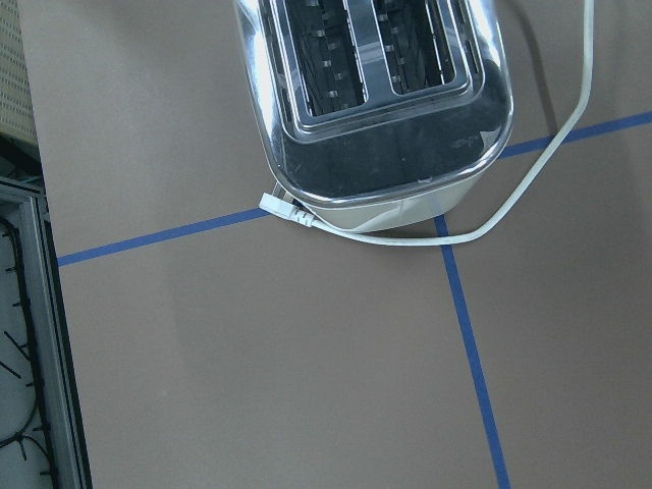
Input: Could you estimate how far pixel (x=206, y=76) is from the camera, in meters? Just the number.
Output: 0.490
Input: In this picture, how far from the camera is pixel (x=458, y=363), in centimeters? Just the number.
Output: 43.2
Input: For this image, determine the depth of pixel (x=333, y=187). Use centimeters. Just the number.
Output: 27.8
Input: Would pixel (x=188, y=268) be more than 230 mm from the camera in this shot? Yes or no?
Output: yes
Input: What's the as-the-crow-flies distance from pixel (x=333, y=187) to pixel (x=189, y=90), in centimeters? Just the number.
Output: 28.9
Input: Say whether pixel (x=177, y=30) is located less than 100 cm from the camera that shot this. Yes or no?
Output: yes
